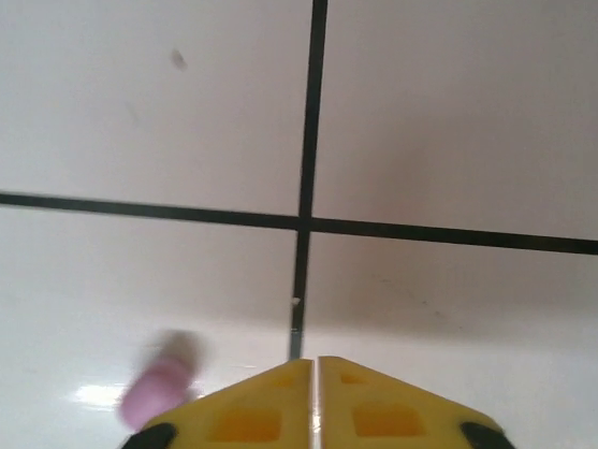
The pale purple earbud @ (156, 393) and the point at (5, 393) are 49 mm apart.
The range from the camera to the pale purple earbud @ (156, 393) is 125 mm.
Going straight from the point at (86, 170) to the point at (38, 337) covers 54 mm.
By my estimate, the point at (38, 337) is 129 mm from the camera.
